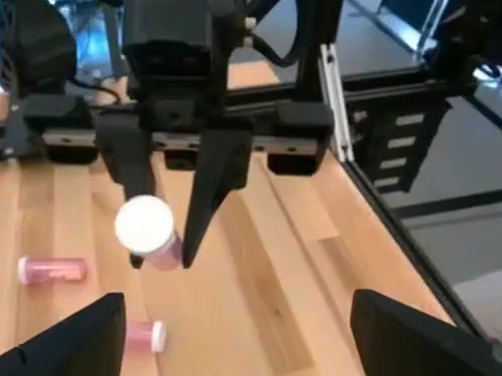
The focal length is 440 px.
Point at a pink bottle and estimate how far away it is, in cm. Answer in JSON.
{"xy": [145, 229], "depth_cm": 18.5}
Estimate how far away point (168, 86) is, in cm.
25.0
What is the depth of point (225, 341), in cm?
39.0
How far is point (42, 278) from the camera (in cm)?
43.1
